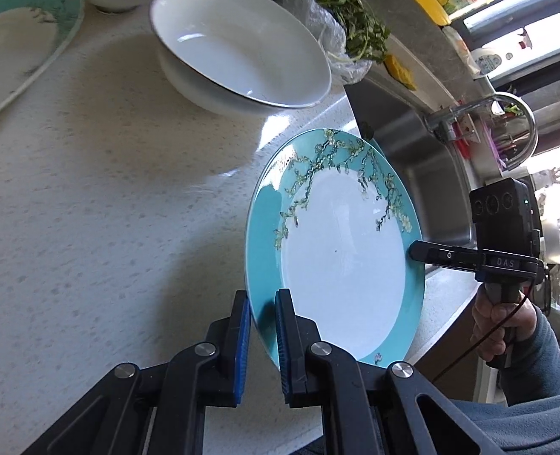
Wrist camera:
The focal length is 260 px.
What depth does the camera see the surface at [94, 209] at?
approx. 5.9 inches

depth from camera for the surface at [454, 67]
approx. 23.3 inches

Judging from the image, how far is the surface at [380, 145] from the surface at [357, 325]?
approx. 32.0 inches

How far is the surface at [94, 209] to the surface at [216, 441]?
approx. 7.8 inches

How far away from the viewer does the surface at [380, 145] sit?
approx. 33.4 inches

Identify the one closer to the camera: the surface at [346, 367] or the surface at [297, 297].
the surface at [346, 367]

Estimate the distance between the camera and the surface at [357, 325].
approx. 7.2 inches

